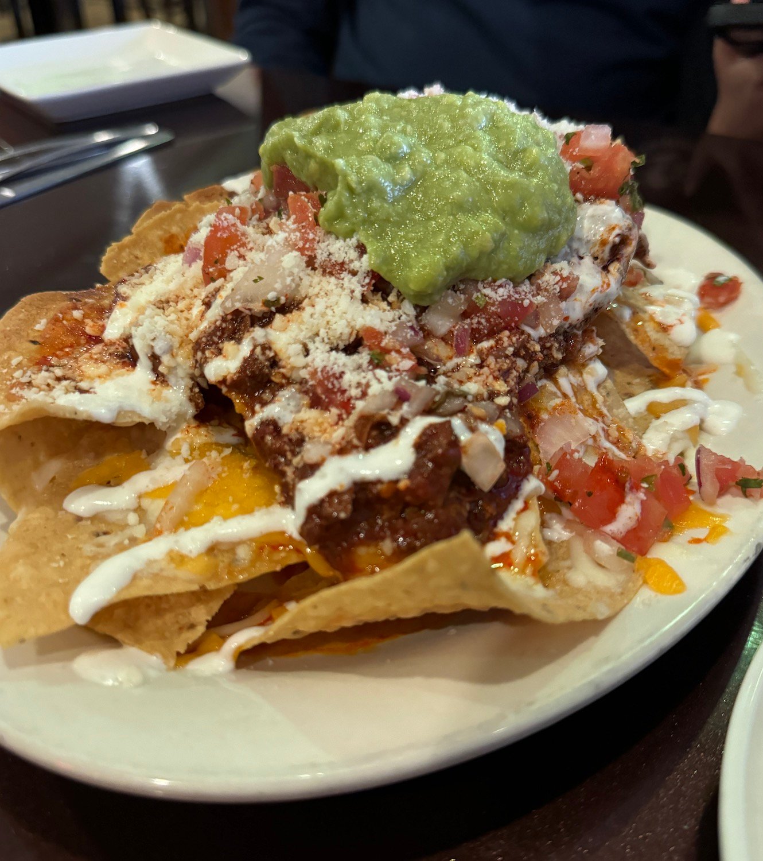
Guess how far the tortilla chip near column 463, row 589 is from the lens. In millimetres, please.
250
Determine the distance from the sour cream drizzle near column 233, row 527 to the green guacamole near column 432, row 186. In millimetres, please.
115
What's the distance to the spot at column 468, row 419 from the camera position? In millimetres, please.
285
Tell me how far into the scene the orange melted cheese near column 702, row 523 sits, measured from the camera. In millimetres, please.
288
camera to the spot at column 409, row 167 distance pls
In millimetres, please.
308
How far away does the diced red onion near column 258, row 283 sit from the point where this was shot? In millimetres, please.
306
